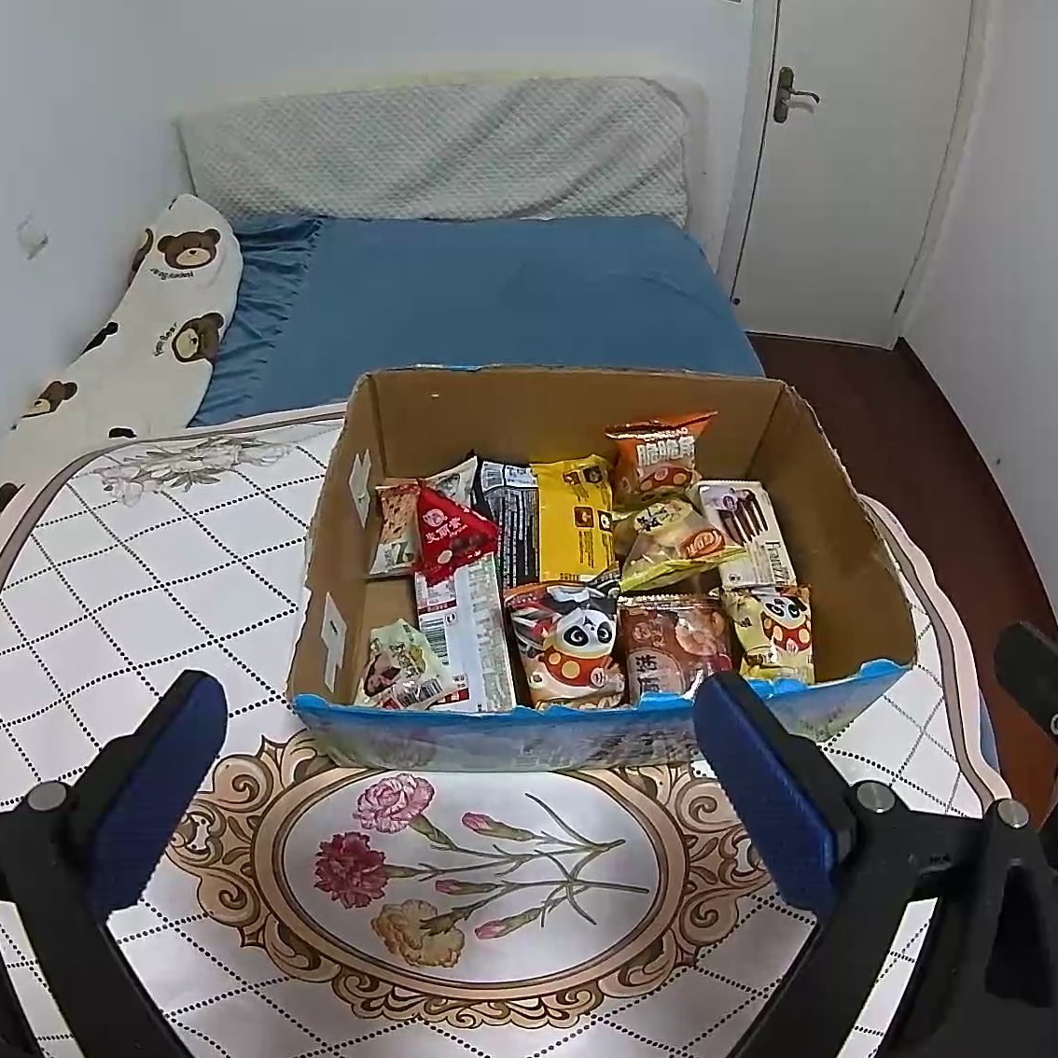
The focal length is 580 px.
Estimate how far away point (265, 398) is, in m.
1.07
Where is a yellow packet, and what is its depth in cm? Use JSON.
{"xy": [572, 532], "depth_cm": 38.5}
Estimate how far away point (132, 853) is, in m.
0.07
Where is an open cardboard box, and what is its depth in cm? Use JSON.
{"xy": [841, 518], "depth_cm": 32.7}
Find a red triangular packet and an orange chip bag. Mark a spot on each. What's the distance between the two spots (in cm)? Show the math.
Red triangular packet: pixel (451, 532), depth: about 35.4 cm
Orange chip bag: pixel (659, 452), depth: about 38.4 cm
Offset across the image: about 15.4 cm
Depth offset = 38.4 - 35.4 = 3.0 cm
Straight-line distance = sqrt(offset across the image^2 + depth offset^2) = sqrt(15.4^2 + 3.0^2) = 15.7 cm
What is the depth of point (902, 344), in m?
1.74
